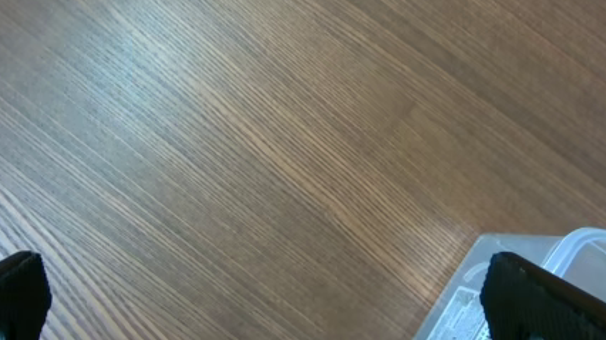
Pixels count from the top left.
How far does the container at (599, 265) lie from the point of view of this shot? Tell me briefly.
30.9 cm from the camera.
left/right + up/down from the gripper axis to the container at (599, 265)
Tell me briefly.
It's 22.3 cm to the right and 15.8 cm down.
